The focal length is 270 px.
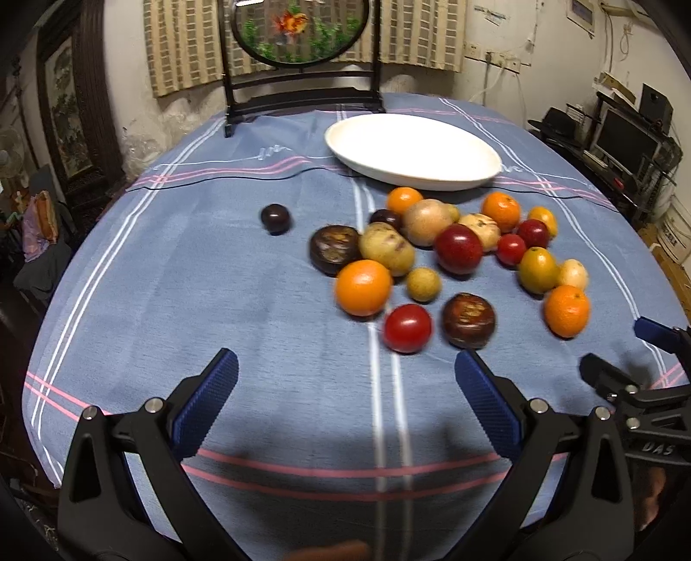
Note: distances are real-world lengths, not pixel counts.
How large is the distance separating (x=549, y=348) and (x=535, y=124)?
1.419 meters

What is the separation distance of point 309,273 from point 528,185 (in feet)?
1.155

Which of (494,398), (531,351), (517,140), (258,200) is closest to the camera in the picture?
(494,398)

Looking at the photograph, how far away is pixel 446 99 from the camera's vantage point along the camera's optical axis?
2.037 feet

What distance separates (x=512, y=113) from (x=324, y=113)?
1177 mm

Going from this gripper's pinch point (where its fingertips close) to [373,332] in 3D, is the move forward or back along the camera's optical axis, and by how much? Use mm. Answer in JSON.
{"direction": "forward", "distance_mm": 44}

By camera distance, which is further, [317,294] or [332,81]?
[332,81]

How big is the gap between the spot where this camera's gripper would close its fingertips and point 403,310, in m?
0.047

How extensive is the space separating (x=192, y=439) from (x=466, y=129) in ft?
2.015

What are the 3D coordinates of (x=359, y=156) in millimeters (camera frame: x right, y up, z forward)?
(20, 166, 349)

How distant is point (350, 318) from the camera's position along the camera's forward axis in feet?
0.595

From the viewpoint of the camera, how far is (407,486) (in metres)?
0.098

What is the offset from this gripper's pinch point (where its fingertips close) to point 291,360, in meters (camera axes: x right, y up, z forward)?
(-0.034, -0.021, 0.029)

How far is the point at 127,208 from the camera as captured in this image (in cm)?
27.9

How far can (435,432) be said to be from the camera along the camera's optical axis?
0.122 m

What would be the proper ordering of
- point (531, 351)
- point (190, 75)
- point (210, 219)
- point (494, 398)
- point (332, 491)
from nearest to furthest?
point (494, 398), point (332, 491), point (531, 351), point (210, 219), point (190, 75)

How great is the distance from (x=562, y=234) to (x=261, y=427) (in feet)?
1.221

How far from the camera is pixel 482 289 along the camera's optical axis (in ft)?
0.647

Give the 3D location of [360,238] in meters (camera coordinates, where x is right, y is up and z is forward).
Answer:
(0.011, 0.026, 0.198)

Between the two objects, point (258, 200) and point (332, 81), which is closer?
point (258, 200)

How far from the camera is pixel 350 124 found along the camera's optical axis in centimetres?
38.5

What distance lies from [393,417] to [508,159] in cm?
45.4

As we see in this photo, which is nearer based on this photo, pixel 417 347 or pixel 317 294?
pixel 417 347

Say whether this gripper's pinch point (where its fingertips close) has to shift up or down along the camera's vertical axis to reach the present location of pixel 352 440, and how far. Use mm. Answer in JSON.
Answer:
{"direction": "down", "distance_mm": 55}

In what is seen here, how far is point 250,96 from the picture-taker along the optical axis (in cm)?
99.5

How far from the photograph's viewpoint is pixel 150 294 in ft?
0.641

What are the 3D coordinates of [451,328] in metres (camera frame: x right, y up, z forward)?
(0.069, -0.035, 0.161)
